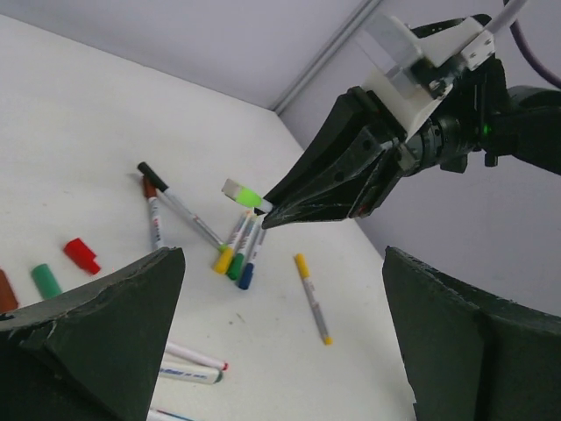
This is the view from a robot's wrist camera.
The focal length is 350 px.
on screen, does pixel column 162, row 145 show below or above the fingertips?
Pixel column 162, row 145 appears above the fingertips in the image.
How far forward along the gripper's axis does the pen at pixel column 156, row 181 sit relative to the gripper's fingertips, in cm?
Close to 20.0 cm.
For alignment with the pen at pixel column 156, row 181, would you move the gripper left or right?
Looks like left.
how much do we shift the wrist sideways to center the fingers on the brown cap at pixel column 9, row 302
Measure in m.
0.187 m to the left to line up with the brown cap at pixel column 9, row 302.
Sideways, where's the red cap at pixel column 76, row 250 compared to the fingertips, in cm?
Best guess: 17.4 cm to the left.
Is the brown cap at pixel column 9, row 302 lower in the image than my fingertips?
Yes.
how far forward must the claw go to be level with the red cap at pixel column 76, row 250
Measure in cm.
Around 7.7 cm to go.
